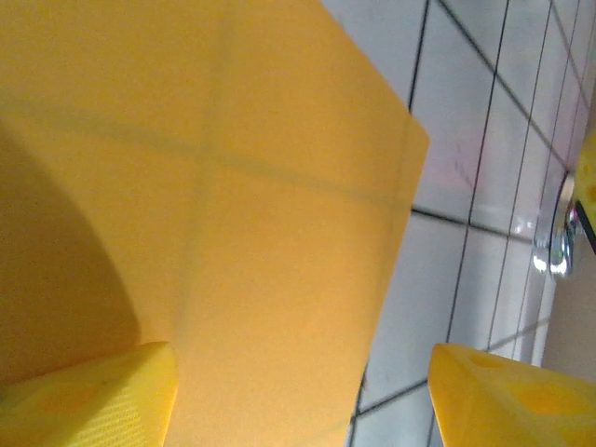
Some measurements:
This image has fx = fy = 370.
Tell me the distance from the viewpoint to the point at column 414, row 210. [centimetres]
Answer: Approximately 18.5 cm
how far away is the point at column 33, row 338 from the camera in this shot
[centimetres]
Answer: Approximately 7.5 cm
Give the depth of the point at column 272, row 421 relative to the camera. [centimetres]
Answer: Approximately 13.1 cm
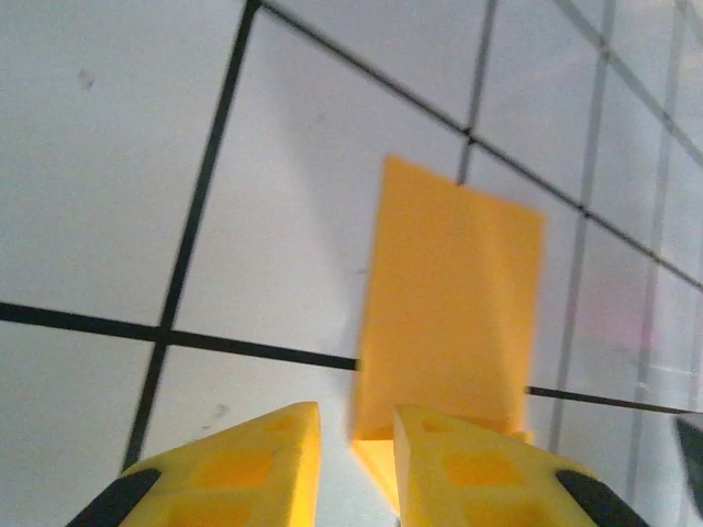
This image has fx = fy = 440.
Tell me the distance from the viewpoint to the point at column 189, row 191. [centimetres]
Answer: Approximately 11.6 cm
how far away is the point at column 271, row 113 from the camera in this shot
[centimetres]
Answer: Approximately 13.0 cm
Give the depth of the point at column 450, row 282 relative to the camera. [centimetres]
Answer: Approximately 17.5 cm
